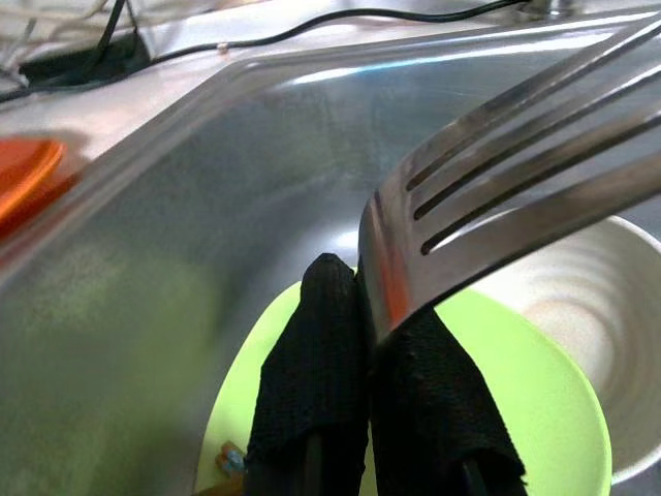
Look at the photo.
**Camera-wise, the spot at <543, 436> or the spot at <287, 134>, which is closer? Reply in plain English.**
The spot at <543, 436>, it seems.

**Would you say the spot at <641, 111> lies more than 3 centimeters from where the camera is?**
yes

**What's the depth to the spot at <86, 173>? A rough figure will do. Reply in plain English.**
About 24 centimeters from the camera.

